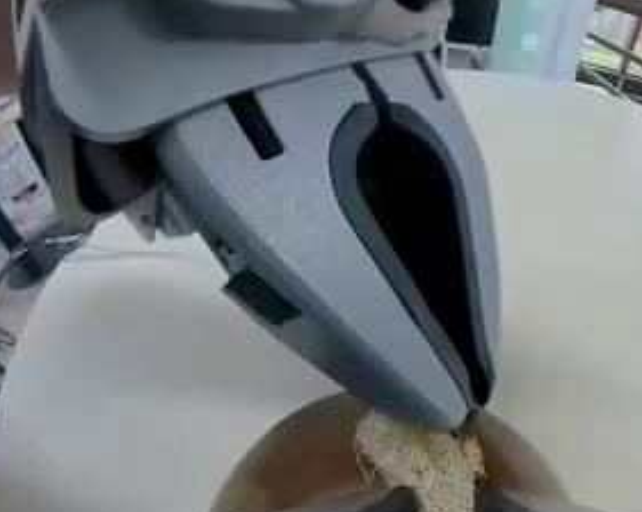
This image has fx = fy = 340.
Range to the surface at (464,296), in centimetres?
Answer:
11.5
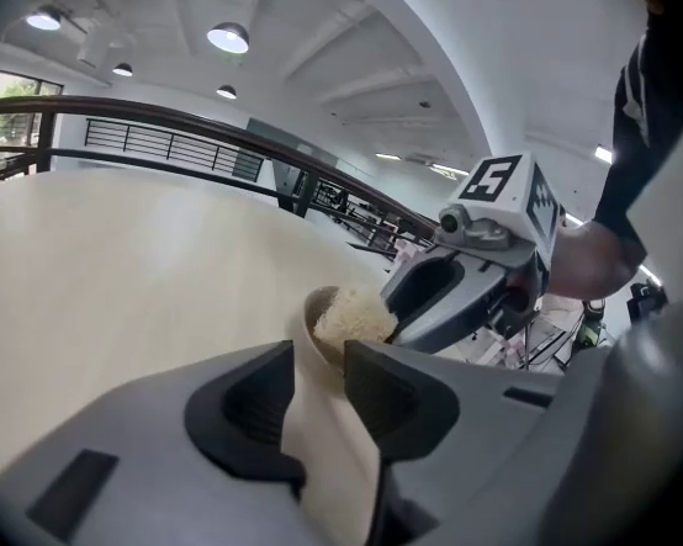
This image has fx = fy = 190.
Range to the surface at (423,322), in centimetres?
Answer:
12.6
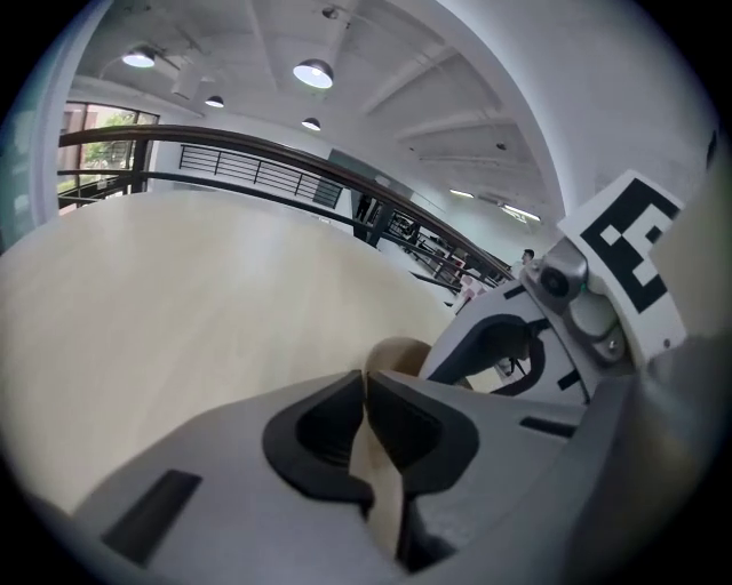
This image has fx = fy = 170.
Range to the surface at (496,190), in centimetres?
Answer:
437.0
